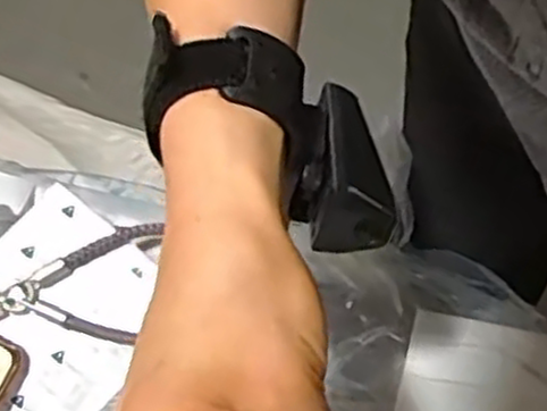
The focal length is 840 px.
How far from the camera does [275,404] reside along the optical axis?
236 mm

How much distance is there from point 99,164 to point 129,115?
0.372ft

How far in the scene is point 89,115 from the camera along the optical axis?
53.50 inches

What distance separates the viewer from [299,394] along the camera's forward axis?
0.785 feet

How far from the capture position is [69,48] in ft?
4.733

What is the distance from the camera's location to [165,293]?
0.831ft

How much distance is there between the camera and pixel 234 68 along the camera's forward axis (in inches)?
11.20

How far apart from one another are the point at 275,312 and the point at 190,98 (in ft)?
0.261

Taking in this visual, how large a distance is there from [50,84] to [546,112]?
1.142m

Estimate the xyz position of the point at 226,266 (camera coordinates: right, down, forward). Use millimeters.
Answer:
(-13, 18, 246)

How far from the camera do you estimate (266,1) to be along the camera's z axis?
12.45 inches

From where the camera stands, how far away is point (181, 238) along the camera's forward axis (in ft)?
0.836

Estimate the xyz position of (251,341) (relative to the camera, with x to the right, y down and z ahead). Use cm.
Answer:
(-0.6, 3.9, 23.8)

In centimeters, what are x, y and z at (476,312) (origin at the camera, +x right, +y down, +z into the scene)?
(13.6, 7.2, 55.0)

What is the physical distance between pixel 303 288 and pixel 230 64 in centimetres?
8.3

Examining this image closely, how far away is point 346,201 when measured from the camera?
0.299 m
